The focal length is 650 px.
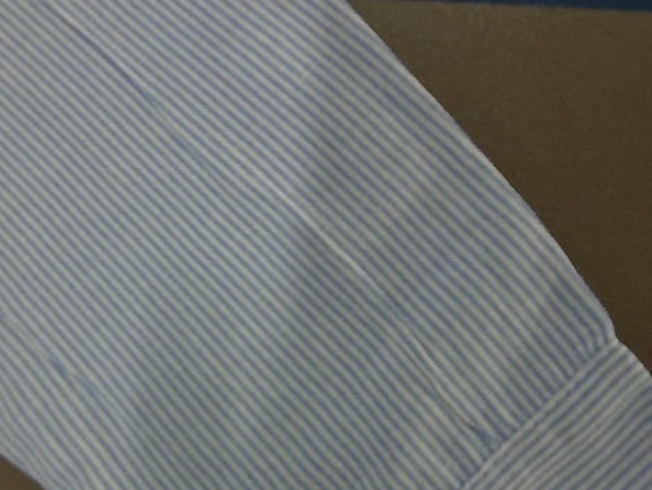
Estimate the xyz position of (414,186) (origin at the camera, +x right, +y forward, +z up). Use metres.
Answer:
(0.021, 0.153, 0.014)

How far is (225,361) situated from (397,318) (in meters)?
0.043

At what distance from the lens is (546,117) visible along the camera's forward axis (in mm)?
154

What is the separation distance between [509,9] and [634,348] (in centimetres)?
8.5

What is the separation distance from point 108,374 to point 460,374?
0.086m

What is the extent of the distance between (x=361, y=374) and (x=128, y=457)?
0.060 m

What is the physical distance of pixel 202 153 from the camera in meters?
0.162

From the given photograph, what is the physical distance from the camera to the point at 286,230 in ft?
0.512

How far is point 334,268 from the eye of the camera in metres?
0.154

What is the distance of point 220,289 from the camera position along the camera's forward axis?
0.523 ft

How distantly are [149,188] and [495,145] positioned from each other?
8.6cm

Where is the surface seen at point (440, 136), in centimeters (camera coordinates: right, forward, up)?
(2.7, 15.2, 2.5)

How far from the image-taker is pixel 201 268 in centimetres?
16.1

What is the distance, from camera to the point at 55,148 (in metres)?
0.170

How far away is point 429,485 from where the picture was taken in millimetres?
146

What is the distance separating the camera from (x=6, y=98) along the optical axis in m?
0.172

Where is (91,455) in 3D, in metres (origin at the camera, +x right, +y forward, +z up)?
(-0.057, 0.157, -0.052)

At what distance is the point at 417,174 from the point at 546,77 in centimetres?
3.8
